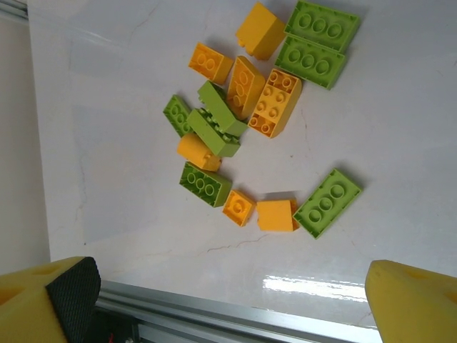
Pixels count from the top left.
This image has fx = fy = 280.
If this photo were flipped vertically, which side would the green brick @ <337, 192> be on, left or right?
right
Which of the image's two halves, right or left, should you print if you want the lime green lego @ <330, 28> out of the print?
left
